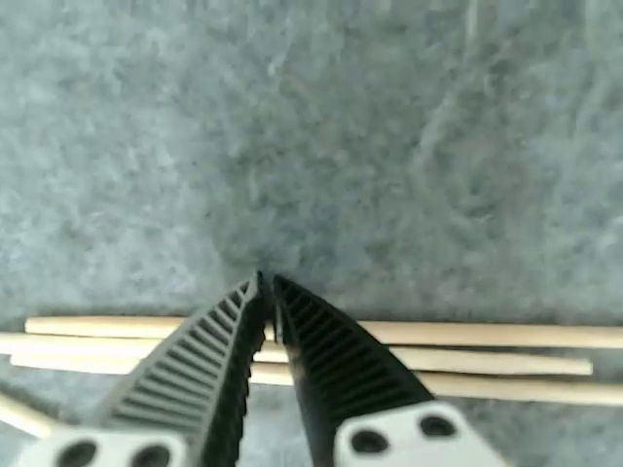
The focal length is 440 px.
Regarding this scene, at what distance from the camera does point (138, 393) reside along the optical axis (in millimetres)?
83

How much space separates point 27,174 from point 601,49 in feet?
0.469

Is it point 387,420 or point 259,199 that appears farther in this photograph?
point 259,199

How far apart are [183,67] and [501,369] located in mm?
115

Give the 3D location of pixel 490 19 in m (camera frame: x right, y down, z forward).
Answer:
(0.041, -0.049, 0.101)

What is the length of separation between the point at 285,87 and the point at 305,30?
1.3 cm

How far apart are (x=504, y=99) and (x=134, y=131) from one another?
0.296 feet

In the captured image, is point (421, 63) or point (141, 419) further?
point (421, 63)

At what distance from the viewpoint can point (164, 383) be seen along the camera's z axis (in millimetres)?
86

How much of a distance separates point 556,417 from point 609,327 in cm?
3.2

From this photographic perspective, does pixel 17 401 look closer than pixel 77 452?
No

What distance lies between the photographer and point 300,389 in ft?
0.314

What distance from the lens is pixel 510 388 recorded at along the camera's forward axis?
12.6cm

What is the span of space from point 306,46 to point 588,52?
6.6cm

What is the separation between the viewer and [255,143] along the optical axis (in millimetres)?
109

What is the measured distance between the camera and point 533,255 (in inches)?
4.63

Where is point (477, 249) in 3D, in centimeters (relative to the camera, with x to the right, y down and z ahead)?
(4.5, 0.4, 11.7)

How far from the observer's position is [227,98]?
4.19 inches

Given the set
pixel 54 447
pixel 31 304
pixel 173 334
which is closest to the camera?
pixel 54 447

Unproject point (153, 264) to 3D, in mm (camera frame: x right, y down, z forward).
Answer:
(-42, 8, 119)

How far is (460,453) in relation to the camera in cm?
6.6

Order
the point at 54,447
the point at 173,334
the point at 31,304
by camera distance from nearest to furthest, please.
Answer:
the point at 54,447, the point at 173,334, the point at 31,304

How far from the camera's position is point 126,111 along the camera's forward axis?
0.353 feet
